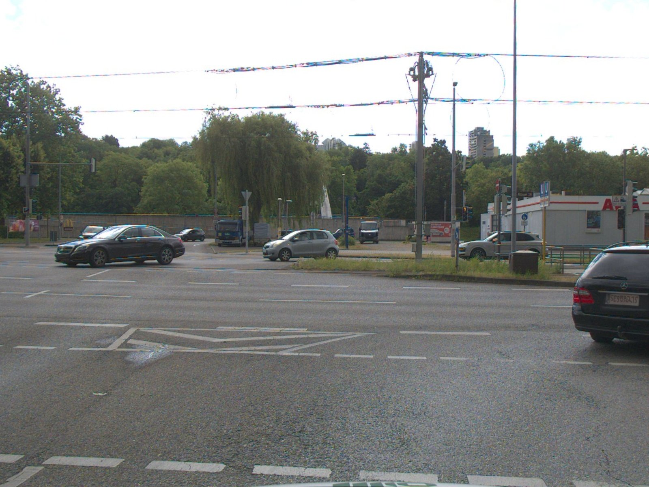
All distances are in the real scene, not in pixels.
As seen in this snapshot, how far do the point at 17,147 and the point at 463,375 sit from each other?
2452 inches

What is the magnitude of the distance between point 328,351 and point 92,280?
12317 millimetres

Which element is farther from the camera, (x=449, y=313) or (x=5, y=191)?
(x=5, y=191)

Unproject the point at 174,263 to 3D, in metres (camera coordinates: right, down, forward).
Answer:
(-6.08, 0.78, 26.86)

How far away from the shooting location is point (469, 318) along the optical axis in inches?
483

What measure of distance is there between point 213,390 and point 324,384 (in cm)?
117

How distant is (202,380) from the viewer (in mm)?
6978

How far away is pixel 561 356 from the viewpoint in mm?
8717

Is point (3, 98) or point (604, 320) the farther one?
point (3, 98)

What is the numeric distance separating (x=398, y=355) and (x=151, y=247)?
62.5 feet

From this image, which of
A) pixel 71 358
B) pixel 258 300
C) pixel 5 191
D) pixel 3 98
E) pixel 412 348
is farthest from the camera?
pixel 3 98

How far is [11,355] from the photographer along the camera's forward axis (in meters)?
8.41

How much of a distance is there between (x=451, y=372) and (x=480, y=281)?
39.6 feet

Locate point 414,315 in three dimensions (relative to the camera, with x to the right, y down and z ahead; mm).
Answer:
(1722, 1305, 12483)

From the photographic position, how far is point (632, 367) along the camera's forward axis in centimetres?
803

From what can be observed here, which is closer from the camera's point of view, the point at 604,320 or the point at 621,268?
the point at 604,320

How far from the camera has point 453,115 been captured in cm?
4414

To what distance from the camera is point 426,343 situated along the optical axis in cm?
950

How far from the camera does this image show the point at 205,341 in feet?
31.2

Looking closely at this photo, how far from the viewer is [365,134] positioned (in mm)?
30141

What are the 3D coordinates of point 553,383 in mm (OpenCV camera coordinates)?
(2503, 1454, 7068)

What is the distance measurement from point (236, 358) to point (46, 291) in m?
9.70

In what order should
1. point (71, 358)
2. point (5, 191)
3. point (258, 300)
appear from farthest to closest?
point (5, 191) → point (258, 300) → point (71, 358)
